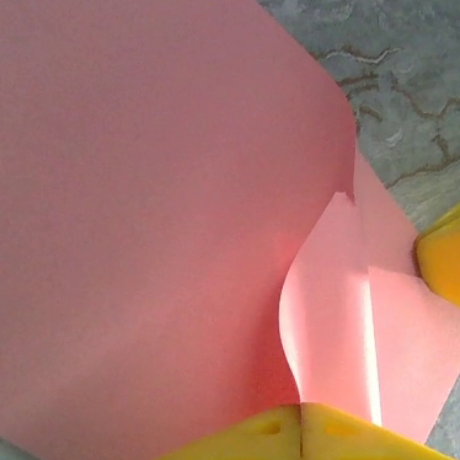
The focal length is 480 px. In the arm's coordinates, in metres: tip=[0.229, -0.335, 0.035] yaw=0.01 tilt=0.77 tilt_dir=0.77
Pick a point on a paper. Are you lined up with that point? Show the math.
Paper: at (122, 151)
Spot straight below the gripper: (248, 409)
Error right in the image ≈ -0.029 m
Error up in the image ≈ 0.054 m
Image right, in the arm's axes = (cos(yaw), sin(yaw)) = (cos(0.01), sin(0.01)) = (1.000, 0.010)
Image up, in the arm's axes = (-sin(yaw), cos(yaw)) = (-0.010, 1.000)
Move = error right · image right + error up · image up = -0.029 · (1.000, 0.010) + 0.054 · (-0.010, 1.000) = (-0.030, 0.054) m
Target = tip + move = (0.229, -0.335) + (-0.030, 0.054) = (0.199, -0.281) m
Length of the move = √((-0.030)² + 0.054²) = 0.062 m
Lined up (within 0.02 m)? 0.062 ≥ 0.02, so no
